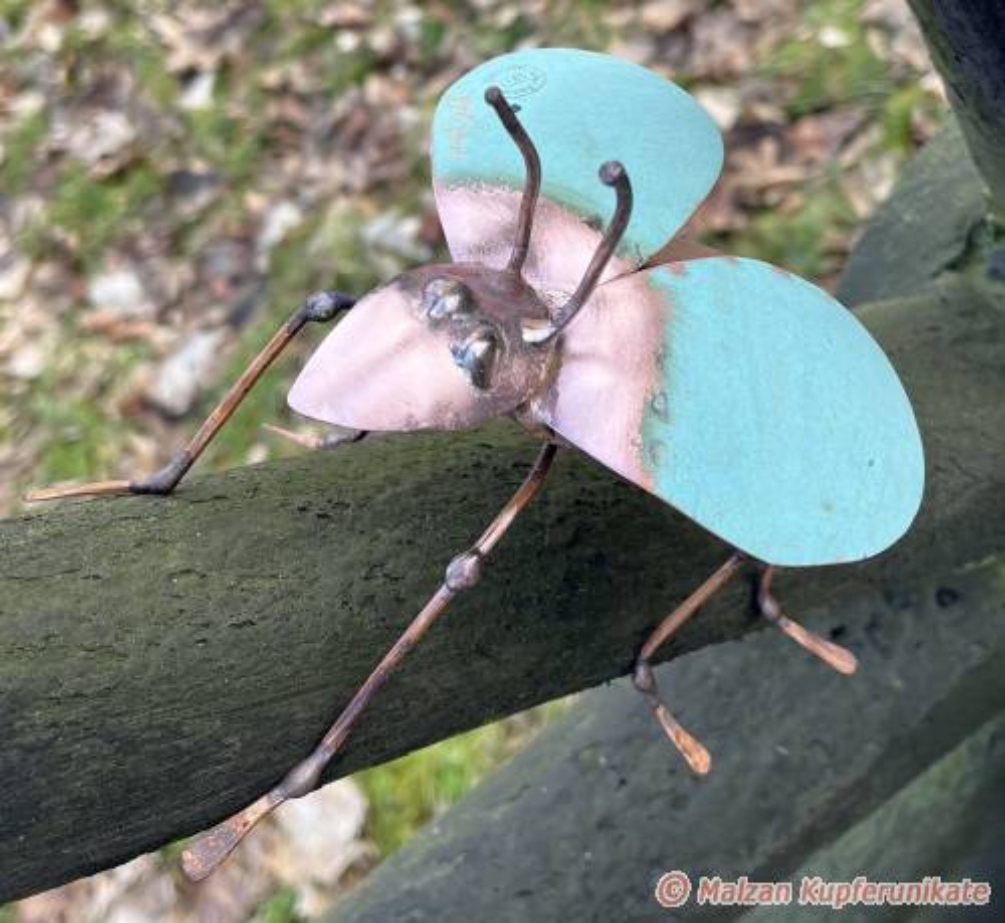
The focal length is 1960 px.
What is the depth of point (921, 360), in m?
0.750
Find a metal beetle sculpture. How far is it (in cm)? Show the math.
Location: (604, 356)
Opposite edges: (314, 296), (917, 435)
Size in the image = √((917 - 314)² + (435 - 296)²) = 619 px
Physical size ≈ 18.0 cm
Distance = focal length × physical size / size in the image = 1960 × 18.0 / 619 = 57.0 cm
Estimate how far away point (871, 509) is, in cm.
57.1
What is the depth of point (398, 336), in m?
0.560
